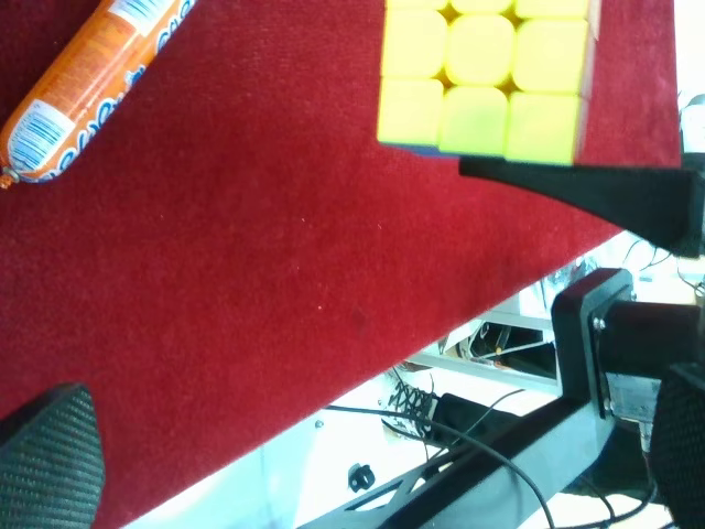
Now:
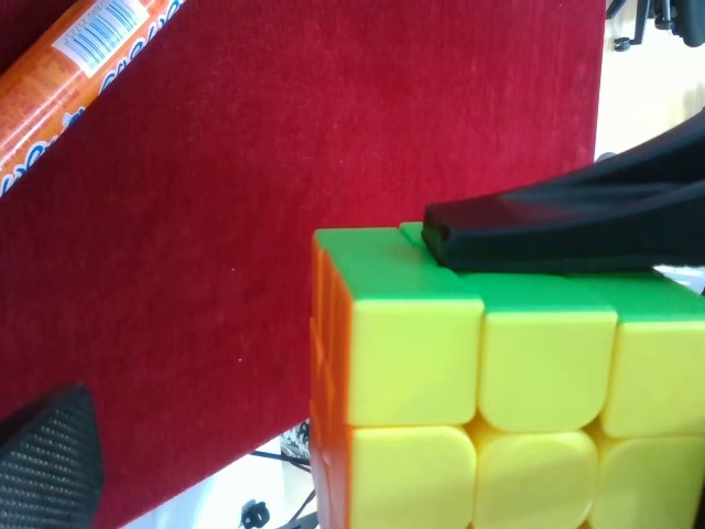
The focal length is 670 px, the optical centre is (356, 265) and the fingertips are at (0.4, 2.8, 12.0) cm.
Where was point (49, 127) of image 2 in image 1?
[113, 84]
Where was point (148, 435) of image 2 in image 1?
[240, 378]
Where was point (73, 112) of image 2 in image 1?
[134, 71]
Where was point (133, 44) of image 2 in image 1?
[181, 4]
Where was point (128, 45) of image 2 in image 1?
[176, 5]
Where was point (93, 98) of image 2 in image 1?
[151, 57]
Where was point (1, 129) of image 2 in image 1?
[71, 88]
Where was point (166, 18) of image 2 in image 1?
out of view
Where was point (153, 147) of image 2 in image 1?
[214, 104]
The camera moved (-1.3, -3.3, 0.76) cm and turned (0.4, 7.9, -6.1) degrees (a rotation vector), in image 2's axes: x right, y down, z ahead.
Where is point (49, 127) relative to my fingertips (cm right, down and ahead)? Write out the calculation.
Match in image 1: (113, 84)
Lens distortion: small
Corrected for the turn = (113, 84) rotated by (-0.4, -7.9, 6.1) degrees = (25, 47)
Parallax in y = 47 - 127 = -80 px
Pixels from centre = 47 - 265 = -218 px
Depth = (focal length × move down - pixels from centre × move ahead) / parallax = (670 × (-3.3) - (-218) × 0.76) / (-80) = (-2211 - (-165.68)) / (-80) = -2045.32 / (-80) = 25.6 cm
Right of the camera ≈ -11.5 cm
Down from the camera ≈ -5.2 cm
Offset = (right, down, depth) - fingertips = (-11.5, -5.2, 25.6) - (0.4, 2.8, 12.0) = (-11.9, -8.0, 13.6) cm
Between the fingers? no
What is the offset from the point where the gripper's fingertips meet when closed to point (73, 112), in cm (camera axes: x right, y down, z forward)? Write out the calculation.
Match in image 1: (134, 71)
Lens distortion: small
Corrected for the turn = (134, 71) rotated by (-0.4, -7.9, 6.1) degrees = (50, 37)
Parallax in y = 37 - 112 = -75 px
Pixels from centre = 37 - 265 = -228 px
Depth = (focal length × move down - pixels from centre × move ahead) / parallax = (670 × (-3.3) - (-228) × 0.76) / (-75) = (-2211 - (-173.28)) / (-75) = -2037.72 / (-75) = 27.2 cm
Right of the camera ≈ -11.3 cm
Down from the camera ≈ -6.1 cm
Offset = (right, down, depth) - fingertips = (-11.3, -6.1, 27.2) - (0.4, 2.8, 12.0) = (-11.7, -8.9, 15.2) cm
Between the fingers? no
